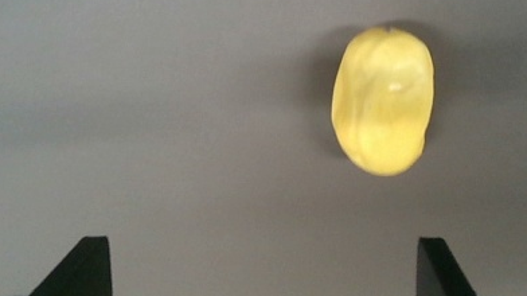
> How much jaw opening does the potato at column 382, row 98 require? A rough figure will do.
6 cm.
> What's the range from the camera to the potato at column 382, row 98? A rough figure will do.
29 cm.
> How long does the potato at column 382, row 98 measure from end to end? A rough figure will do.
9 cm.
